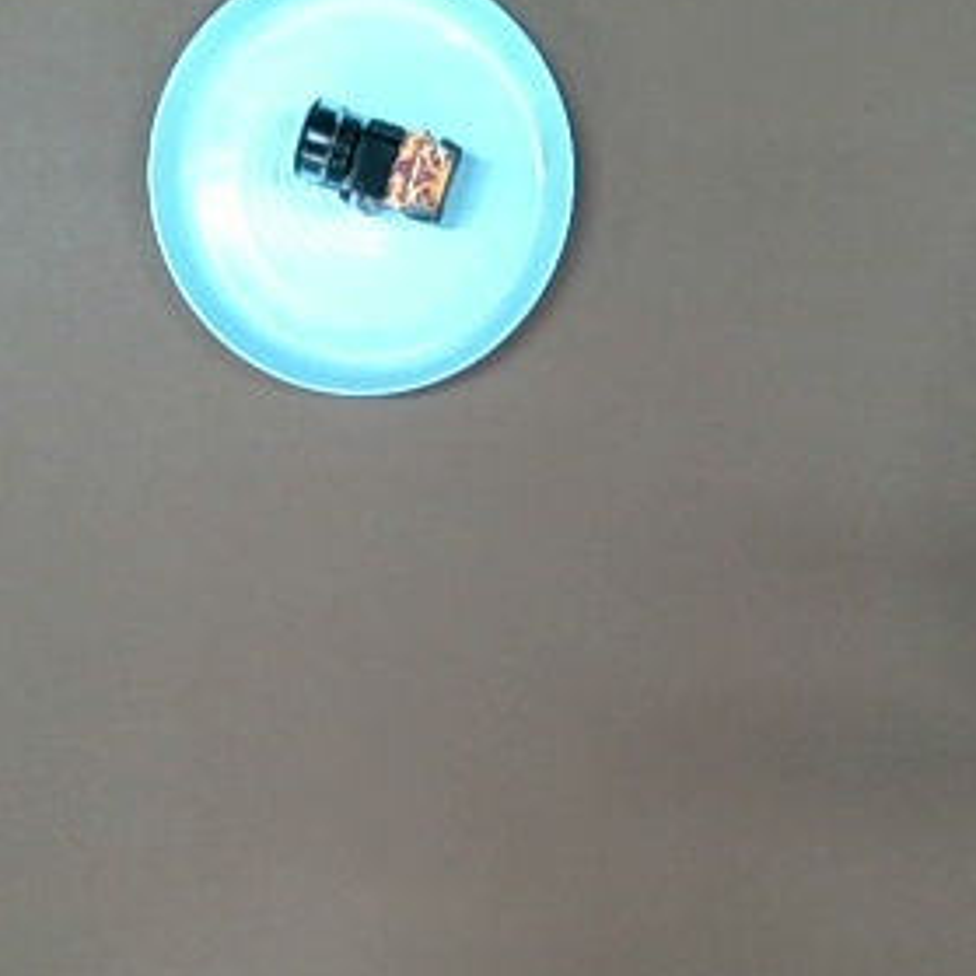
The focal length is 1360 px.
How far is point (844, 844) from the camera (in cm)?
64.5
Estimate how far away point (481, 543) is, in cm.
62.8
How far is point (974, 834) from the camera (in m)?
0.641
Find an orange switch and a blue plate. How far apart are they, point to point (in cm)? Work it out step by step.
Orange switch: pixel (379, 166), depth ~ 57.1 cm
Blue plate: pixel (362, 306), depth ~ 60.7 cm
Gap across the image ~ 5.3 cm
Depth gap = 60.7 - 57.1 = 3.6 cm
Straight-line distance = sqrt(gap across the image**2 + depth gap**2) = sqrt(5.3**2 + 3.6**2) = 6.4 cm
